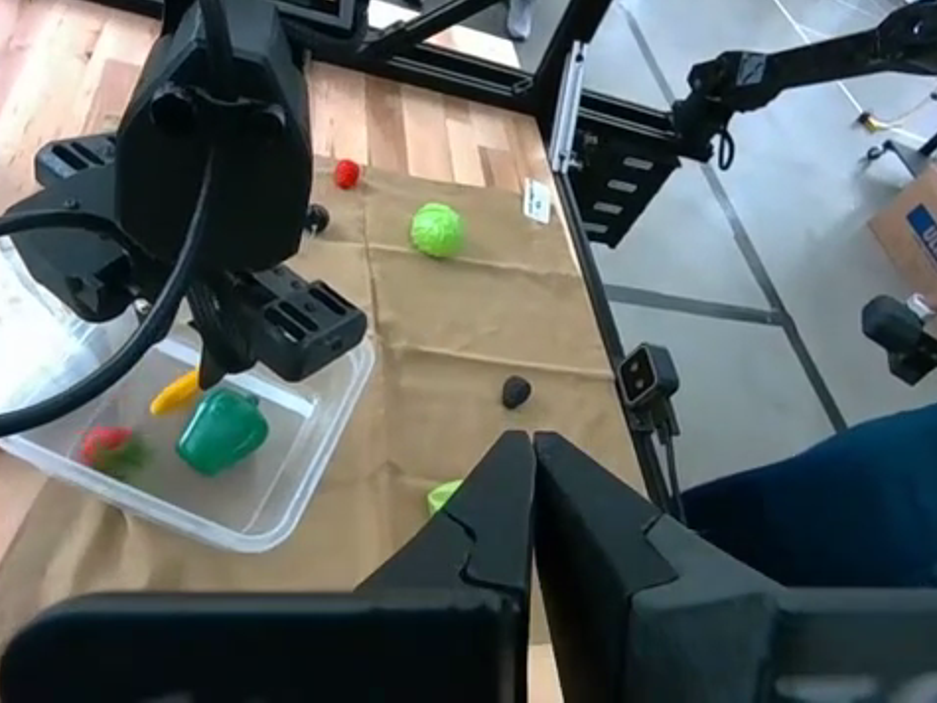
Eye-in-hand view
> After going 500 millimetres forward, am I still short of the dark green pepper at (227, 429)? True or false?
False
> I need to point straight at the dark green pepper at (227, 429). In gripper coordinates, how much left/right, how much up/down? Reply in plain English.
Move the gripper 170 millimetres to the left and 124 millimetres down.
